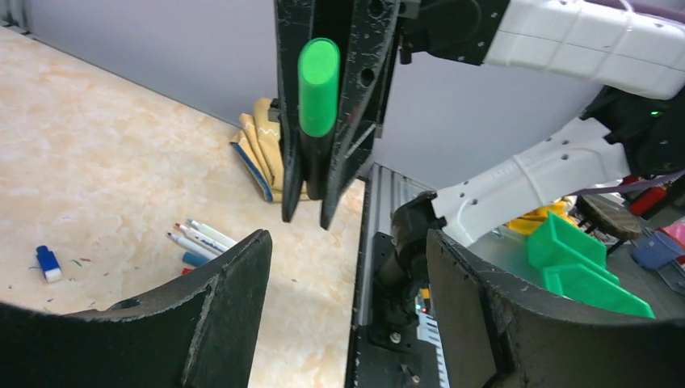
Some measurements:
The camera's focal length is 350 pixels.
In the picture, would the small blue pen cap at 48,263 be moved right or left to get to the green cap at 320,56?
right

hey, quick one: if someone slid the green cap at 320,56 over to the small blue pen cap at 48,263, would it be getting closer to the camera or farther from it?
farther

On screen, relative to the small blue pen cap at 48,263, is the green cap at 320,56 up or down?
up

